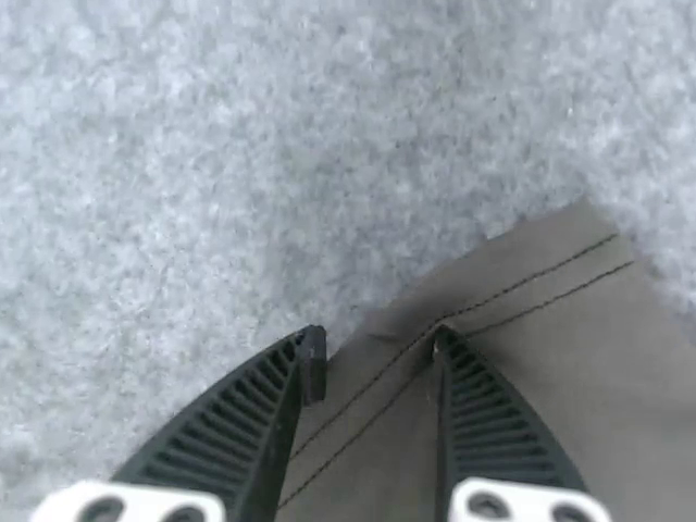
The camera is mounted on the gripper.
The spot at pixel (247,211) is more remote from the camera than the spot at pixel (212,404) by 4.4 cm.
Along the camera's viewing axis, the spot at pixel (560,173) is 14.3 cm out.
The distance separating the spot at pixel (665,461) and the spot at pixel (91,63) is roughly 19.5 cm.
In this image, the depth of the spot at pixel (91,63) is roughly 14.3 cm.
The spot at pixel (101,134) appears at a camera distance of 14.3 cm.
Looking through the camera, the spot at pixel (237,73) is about 14.3 cm away.
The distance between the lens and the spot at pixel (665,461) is 13.1 cm.
